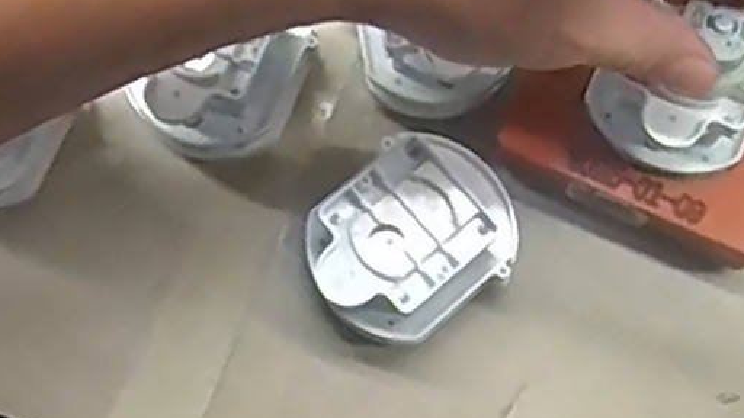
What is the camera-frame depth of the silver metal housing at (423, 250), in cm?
32.9
